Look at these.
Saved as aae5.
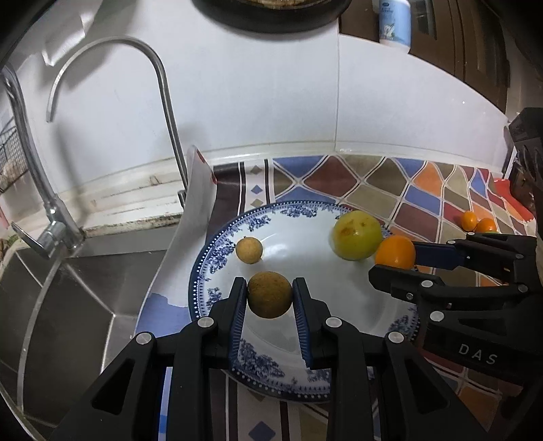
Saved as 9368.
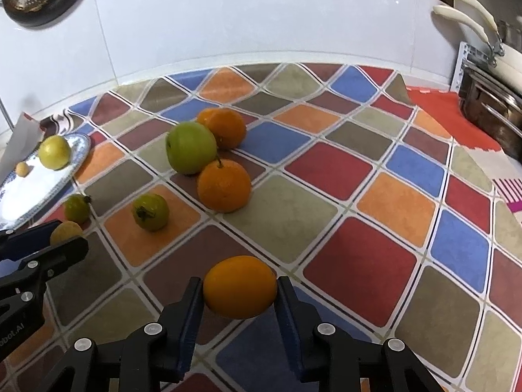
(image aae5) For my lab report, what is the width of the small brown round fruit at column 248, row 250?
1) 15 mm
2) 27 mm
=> 2
